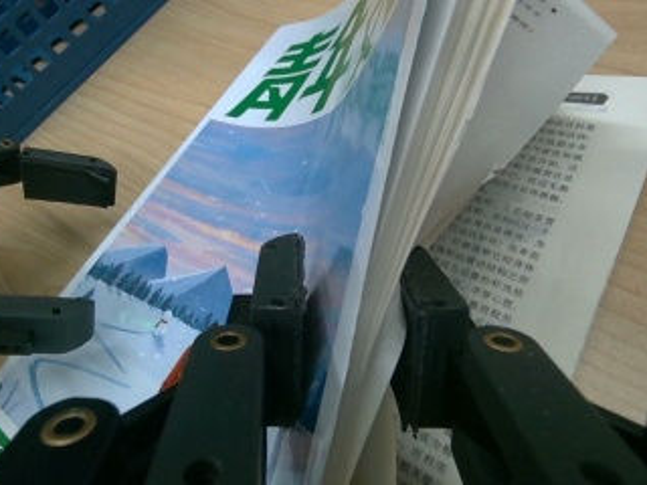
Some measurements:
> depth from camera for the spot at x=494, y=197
around 17.7 cm
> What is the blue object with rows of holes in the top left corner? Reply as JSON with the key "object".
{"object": "plastic basket"}
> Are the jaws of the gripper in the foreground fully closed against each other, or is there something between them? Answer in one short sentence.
They are not fully closed, as there are pages between them.
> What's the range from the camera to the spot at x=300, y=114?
around 21.6 cm
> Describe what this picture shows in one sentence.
Black gripper jaws are on either side of the pages of a magazine with a snowy mountain scene and green Chinese characters on its cover, on a wooden surface near a blue plastic basket.
